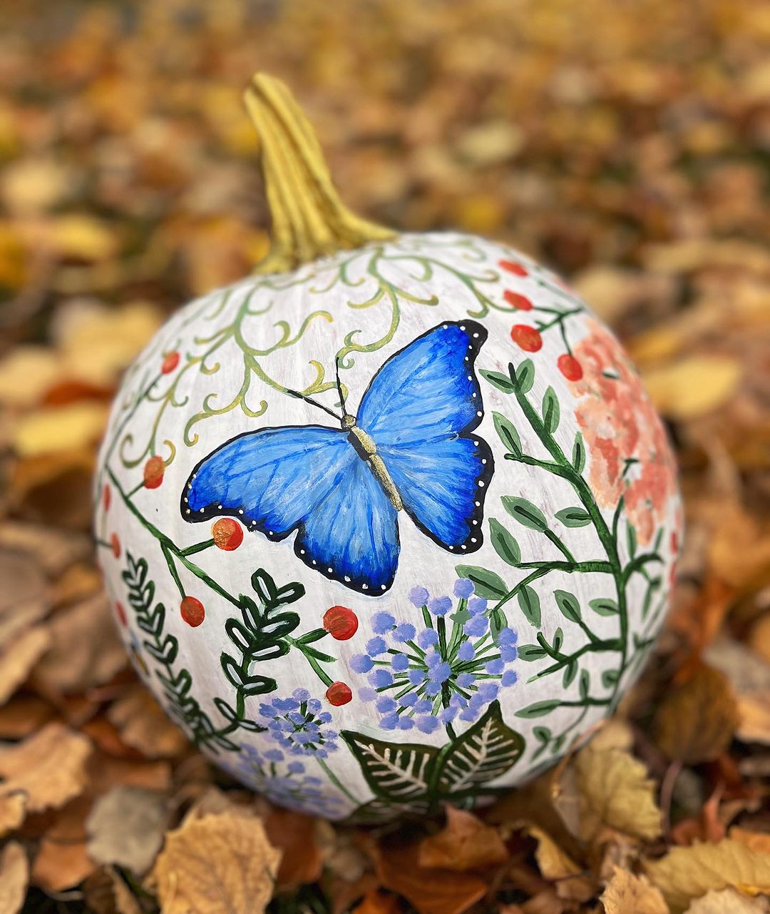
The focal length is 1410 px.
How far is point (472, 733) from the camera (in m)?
0.53
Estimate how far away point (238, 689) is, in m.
0.52
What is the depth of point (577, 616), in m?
0.52
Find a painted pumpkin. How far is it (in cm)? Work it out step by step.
Location: (381, 509)
Endpoints: (282, 87), (452, 800)
Apparent size = √((452 - 282)² + (800 - 87)²) = 733 px
True size ≈ 27.5 cm
Depth = focal length × true size / apparent size = 1410 × 27.5 / 733 = 52.9 cm
